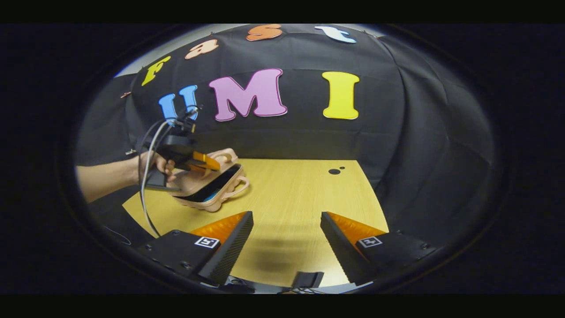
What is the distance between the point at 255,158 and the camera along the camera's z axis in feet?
2.535

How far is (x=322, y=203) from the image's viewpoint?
412mm

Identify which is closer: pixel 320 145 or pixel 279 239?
pixel 279 239

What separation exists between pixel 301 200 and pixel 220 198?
0.283 m

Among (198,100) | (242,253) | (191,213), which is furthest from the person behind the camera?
(198,100)

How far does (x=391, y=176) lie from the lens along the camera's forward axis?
0.589 meters

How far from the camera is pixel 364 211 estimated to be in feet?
1.109

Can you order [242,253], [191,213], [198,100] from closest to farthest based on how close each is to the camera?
[242,253]
[191,213]
[198,100]

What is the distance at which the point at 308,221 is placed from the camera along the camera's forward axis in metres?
0.350

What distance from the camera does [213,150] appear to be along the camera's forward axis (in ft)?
2.503

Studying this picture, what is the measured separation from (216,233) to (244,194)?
0.415 metres

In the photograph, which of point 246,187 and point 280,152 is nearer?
point 246,187

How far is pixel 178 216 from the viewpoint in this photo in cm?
36.5

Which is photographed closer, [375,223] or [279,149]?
[375,223]

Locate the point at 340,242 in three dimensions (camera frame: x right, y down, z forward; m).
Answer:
(0.046, 0.066, 0.083)

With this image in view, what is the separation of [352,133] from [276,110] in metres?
0.377

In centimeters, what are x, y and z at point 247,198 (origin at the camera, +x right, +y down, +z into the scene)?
(-12.8, 12.1, 46.8)

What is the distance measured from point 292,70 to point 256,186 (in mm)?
584

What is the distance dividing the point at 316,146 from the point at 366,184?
0.328 metres

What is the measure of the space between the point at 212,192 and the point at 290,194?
0.924 feet

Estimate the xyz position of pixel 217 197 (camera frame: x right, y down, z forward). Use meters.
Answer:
(-0.224, 0.107, 0.408)

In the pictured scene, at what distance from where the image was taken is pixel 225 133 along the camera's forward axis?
2.189ft

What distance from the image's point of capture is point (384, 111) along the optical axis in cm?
43.1
